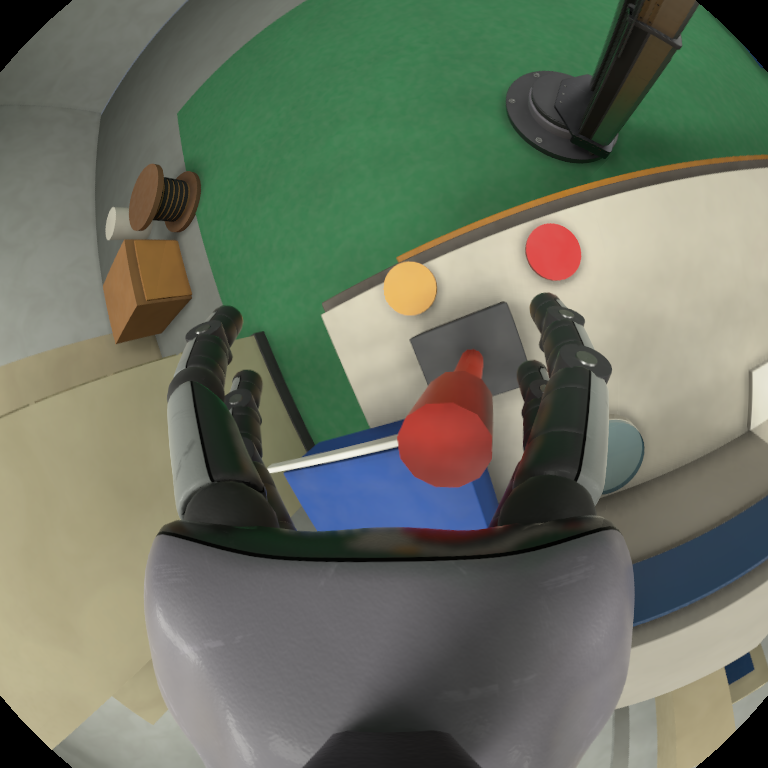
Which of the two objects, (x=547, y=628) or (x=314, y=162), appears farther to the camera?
(x=314, y=162)

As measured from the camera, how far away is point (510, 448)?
1.081 ft

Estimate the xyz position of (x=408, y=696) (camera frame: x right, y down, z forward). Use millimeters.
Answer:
(2, 29, 17)

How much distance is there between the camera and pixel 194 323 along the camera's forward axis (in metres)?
1.656

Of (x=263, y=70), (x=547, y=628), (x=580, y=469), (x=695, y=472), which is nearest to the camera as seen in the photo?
(x=547, y=628)

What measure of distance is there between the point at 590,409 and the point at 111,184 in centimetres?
417.7

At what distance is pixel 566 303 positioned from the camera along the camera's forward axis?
26.4 centimetres

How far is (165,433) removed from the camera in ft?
2.784

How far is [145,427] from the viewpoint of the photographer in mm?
783

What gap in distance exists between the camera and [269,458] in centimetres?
125.4

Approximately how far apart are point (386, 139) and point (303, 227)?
555 mm

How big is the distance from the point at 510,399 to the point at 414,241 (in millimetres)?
962

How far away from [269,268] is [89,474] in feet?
3.936

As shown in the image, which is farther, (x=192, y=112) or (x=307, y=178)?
(x=192, y=112)

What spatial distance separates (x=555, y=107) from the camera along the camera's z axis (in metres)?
0.601

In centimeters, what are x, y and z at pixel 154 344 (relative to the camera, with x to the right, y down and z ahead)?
(-182.2, -31.4, 186.4)

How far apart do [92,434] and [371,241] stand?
4.115 feet

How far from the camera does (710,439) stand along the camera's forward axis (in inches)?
8.66

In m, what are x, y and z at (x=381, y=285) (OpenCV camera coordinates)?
(-0.003, -0.113, 0.328)

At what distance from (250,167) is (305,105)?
17.82 inches

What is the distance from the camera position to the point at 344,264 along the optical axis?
3.957 ft

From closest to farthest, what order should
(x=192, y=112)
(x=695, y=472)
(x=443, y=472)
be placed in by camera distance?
(x=443, y=472) → (x=695, y=472) → (x=192, y=112)
